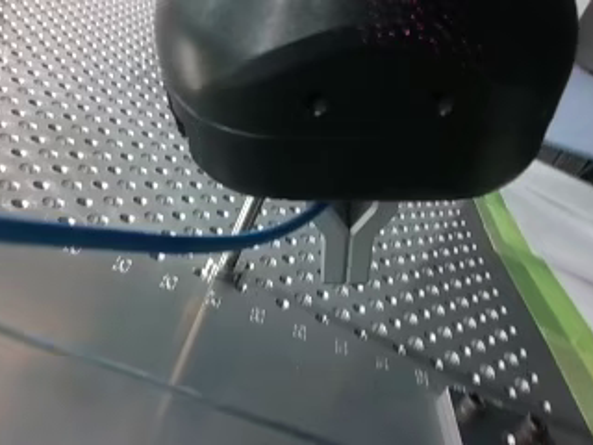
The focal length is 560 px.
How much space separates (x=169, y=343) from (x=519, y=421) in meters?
0.156

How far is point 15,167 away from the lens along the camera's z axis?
0.860 ft

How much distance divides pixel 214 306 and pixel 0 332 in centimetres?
8.0

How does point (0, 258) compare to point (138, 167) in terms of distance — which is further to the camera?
point (138, 167)

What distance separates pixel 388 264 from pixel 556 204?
434mm

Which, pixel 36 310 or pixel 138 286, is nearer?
pixel 36 310

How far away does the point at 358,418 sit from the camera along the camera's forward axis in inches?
8.36

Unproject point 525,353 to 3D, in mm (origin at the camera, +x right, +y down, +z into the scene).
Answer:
(128, 73, 311)

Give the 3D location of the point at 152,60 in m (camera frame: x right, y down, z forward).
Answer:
(-0.121, -0.136, 0.482)

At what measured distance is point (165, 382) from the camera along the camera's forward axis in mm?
189

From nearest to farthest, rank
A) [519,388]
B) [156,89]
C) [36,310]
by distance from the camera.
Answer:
[36,310] → [519,388] → [156,89]

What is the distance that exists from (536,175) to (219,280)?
634 mm

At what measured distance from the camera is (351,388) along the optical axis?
0.739 feet

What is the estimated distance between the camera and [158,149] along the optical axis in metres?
0.339

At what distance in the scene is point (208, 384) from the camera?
0.645ft

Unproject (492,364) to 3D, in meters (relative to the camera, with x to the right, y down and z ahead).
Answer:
(0.100, 0.073, 0.285)

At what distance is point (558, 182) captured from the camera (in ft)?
2.595

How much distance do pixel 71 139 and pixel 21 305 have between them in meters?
0.137

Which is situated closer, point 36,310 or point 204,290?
point 36,310

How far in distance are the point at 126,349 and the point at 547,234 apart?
17.95 inches

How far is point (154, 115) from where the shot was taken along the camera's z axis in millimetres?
381

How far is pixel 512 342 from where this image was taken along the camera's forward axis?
315 millimetres

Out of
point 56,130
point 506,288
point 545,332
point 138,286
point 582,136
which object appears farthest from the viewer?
point 582,136
